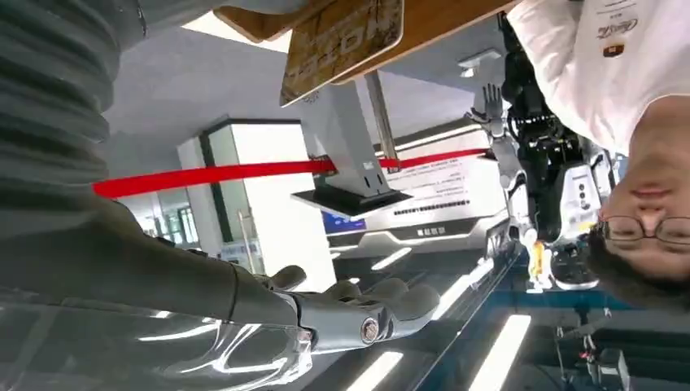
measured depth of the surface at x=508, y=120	1.886 m
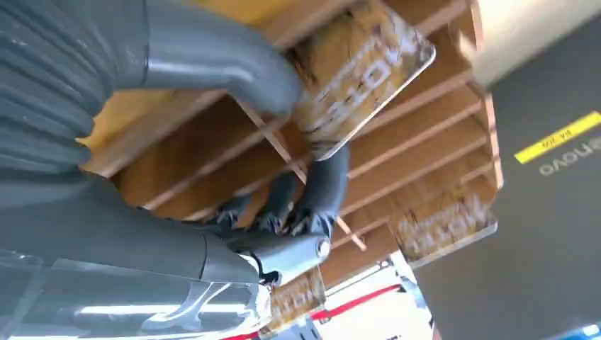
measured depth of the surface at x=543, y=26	0.300 m
